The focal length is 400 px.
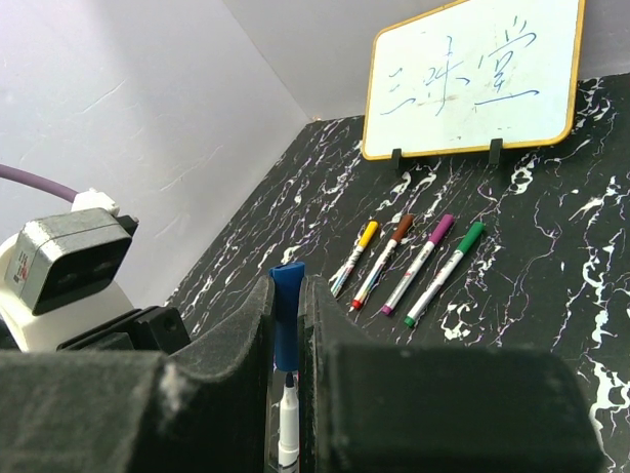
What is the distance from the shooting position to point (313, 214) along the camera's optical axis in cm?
68.0

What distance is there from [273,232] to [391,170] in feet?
0.769

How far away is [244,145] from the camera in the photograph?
0.892 metres

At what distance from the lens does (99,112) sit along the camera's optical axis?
27.98 inches

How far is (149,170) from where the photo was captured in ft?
2.540

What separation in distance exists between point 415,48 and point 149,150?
512 millimetres

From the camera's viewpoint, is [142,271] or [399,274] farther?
[142,271]

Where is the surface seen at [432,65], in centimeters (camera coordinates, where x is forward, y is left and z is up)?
(56.8, -16.7, 24.2)

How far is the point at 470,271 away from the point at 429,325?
0.073m

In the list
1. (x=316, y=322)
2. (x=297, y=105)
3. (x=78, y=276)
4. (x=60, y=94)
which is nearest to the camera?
(x=316, y=322)

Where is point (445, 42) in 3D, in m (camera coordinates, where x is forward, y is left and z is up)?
(0.556, -0.181, 0.268)

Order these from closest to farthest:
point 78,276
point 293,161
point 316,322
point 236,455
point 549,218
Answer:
point 236,455 → point 316,322 → point 78,276 → point 549,218 → point 293,161

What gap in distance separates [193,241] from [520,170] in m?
0.626

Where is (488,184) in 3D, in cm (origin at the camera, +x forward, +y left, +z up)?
(49.3, -21.2, 6.4)

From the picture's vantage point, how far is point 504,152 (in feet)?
1.680

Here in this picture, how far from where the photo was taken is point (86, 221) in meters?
0.182

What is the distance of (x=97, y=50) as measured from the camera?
0.698 metres

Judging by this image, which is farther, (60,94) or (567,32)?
(60,94)

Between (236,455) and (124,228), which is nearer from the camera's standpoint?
(236,455)

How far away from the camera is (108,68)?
27.98 inches

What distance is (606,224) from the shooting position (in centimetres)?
37.2

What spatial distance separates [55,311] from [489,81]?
519 millimetres
